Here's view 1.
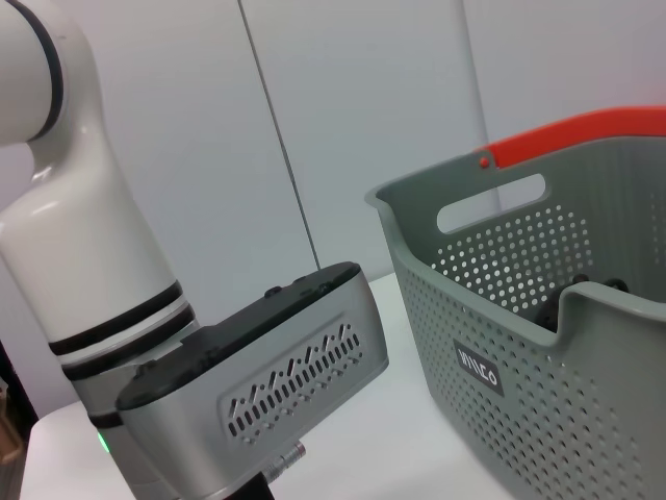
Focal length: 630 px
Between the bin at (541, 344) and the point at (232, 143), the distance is 542mm.
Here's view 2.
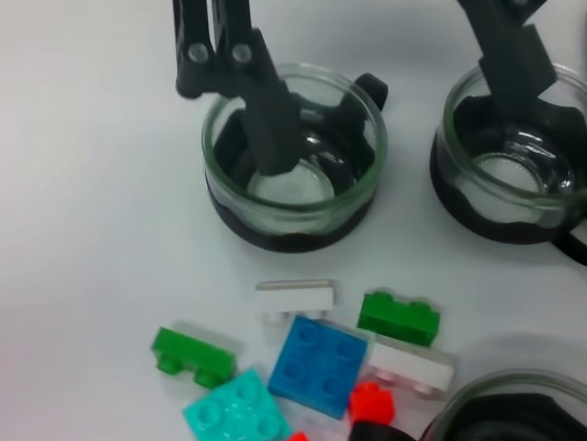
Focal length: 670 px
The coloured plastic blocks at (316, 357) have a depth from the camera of 262mm.
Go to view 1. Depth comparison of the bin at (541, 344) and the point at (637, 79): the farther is the point at (637, 79).
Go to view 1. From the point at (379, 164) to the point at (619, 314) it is 601mm.
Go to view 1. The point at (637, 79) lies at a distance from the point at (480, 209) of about 281mm.
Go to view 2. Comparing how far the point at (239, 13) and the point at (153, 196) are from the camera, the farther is the point at (153, 196).
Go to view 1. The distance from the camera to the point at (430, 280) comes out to 407mm.
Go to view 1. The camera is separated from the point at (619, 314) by 248mm.
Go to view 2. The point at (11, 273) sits 285mm from the camera.
